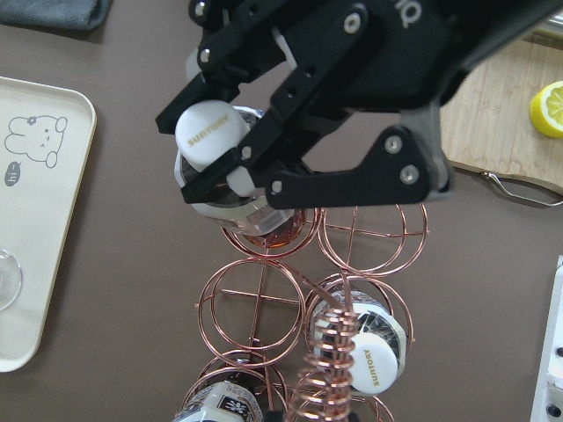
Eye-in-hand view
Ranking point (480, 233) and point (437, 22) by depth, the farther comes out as point (480, 233).
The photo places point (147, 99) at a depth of 46.7 cm.
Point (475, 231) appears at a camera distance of 46.1 cm.
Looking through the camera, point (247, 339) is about 43.7 cm away.
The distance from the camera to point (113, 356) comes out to 43.1 cm.
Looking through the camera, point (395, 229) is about 45.8 cm away.
